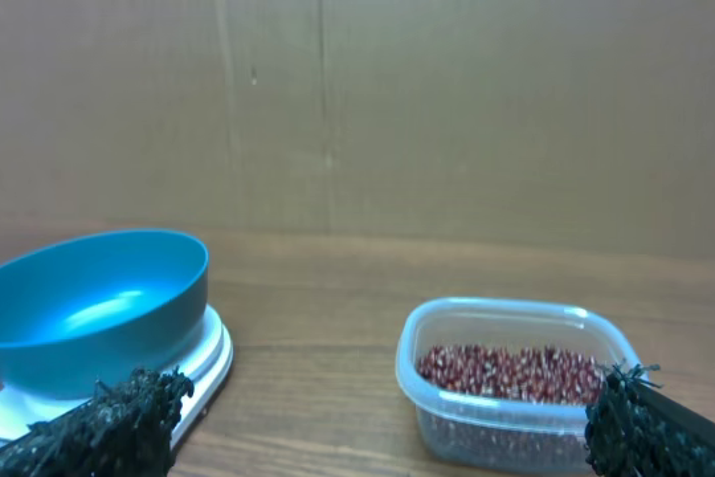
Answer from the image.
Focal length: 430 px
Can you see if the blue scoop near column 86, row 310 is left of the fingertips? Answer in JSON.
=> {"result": true}
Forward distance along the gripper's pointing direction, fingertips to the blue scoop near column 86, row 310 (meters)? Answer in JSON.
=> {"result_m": 0.24}
